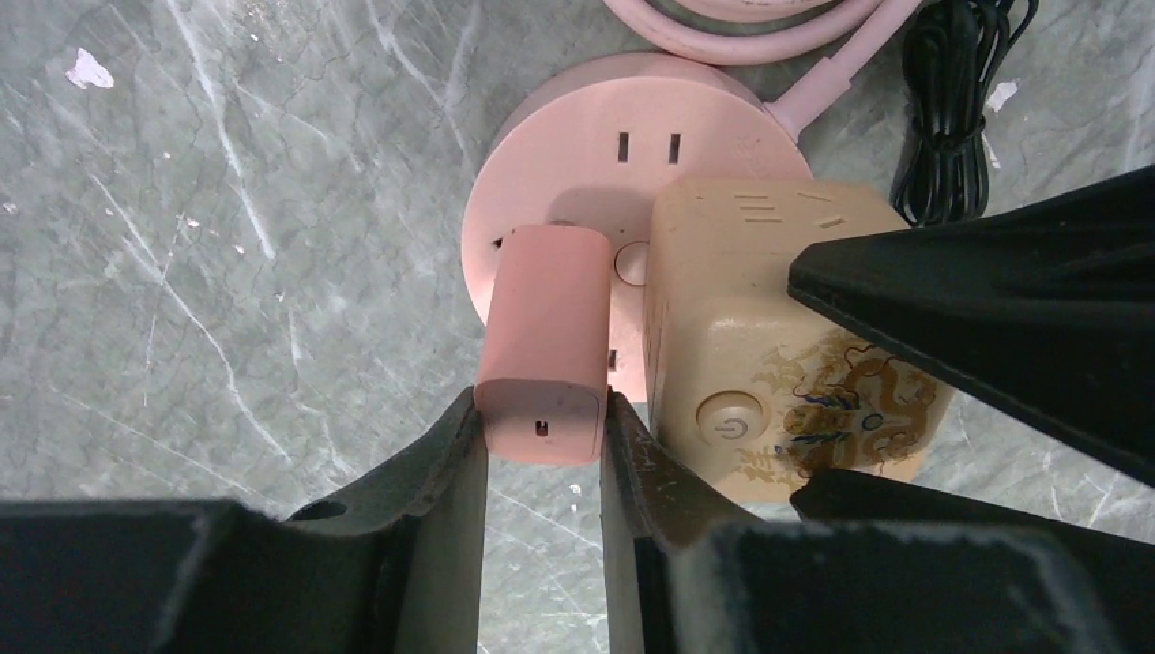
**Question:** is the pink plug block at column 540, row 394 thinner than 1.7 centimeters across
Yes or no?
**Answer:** No.

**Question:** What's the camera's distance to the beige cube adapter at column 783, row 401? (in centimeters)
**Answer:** ~11.2 centimeters.

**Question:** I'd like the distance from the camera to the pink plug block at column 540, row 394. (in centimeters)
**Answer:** ~12.4 centimeters.

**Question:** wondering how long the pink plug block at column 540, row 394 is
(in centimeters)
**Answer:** ~6.0 centimeters.

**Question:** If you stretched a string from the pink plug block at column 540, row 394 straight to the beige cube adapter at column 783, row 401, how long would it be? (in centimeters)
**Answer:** ~4.9 centimeters.

